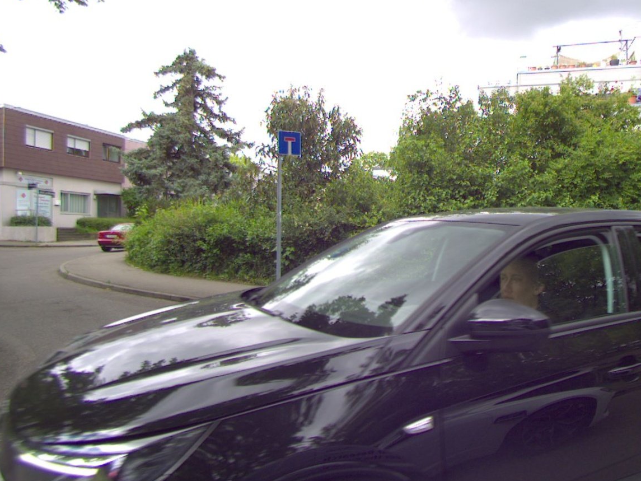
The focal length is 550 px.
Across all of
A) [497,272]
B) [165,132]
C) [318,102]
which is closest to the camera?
[497,272]

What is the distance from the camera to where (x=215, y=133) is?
77.1ft

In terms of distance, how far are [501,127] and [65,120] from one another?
105ft

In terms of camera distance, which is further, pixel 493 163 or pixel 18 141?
pixel 18 141

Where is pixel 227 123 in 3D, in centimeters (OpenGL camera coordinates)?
(-378, 466, -2331)

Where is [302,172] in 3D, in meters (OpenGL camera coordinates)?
(-0.40, 1.60, -13.55)

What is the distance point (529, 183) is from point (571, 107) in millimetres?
2877

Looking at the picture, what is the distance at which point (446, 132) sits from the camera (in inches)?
453

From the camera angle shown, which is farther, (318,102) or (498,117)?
(318,102)

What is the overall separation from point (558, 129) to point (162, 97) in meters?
18.5

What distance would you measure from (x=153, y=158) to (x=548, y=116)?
50.9ft

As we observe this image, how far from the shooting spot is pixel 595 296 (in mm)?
2714

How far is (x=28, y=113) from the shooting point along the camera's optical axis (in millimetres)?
33558

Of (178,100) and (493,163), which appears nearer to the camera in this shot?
(493,163)

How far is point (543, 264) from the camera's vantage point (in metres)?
2.16

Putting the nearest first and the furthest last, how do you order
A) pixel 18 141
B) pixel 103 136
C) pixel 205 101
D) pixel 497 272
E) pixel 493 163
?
1. pixel 497 272
2. pixel 493 163
3. pixel 205 101
4. pixel 18 141
5. pixel 103 136

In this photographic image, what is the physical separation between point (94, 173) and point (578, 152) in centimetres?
3495

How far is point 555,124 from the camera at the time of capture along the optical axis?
36.7 feet

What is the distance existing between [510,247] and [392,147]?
7484 millimetres

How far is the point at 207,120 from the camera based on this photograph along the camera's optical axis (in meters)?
23.8

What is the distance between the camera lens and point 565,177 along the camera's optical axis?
1010 cm

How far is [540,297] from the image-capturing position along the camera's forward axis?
3.39 metres

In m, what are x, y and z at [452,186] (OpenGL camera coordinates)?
(2.60, 1.02, -10.52)
